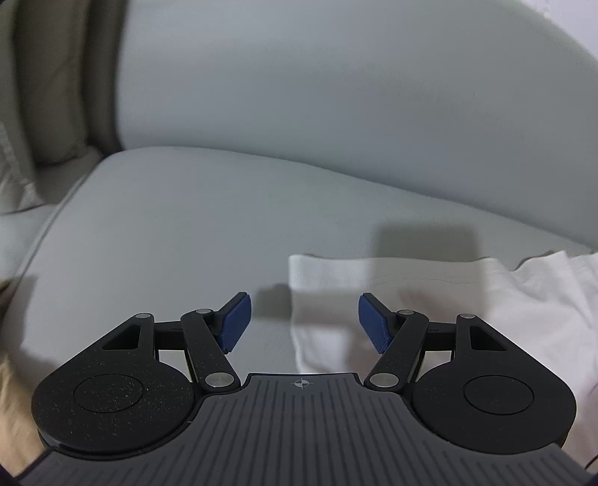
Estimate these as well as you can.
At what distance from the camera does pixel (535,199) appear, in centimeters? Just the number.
25.8
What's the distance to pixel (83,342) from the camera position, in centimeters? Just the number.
15.2
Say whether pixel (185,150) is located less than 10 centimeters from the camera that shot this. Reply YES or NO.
NO.
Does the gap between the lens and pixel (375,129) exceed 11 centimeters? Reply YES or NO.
YES.
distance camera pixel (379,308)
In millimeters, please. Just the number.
114
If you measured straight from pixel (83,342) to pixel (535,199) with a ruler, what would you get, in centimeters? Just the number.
48.5
